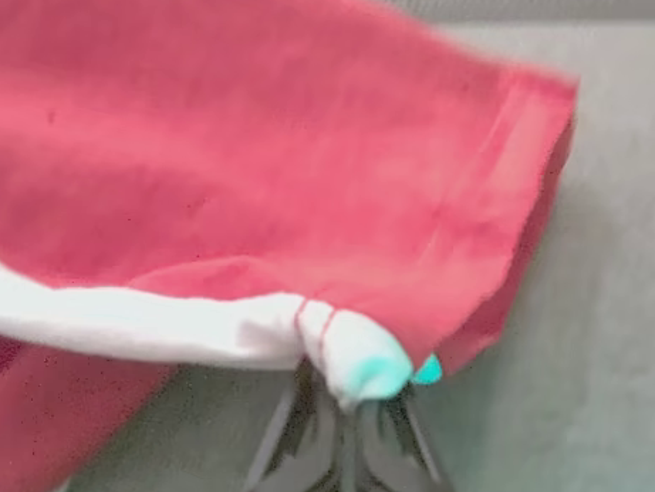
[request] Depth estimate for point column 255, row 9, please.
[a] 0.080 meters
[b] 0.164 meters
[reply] b
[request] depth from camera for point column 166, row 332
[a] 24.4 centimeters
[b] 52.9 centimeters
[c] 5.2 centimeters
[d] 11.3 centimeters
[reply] d
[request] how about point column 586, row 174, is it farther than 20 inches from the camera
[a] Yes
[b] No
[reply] b
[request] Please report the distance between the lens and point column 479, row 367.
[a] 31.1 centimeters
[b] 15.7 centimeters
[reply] b
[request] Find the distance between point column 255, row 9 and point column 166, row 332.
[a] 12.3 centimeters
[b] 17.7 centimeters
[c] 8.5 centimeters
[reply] c
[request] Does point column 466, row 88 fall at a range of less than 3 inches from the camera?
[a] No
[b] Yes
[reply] a
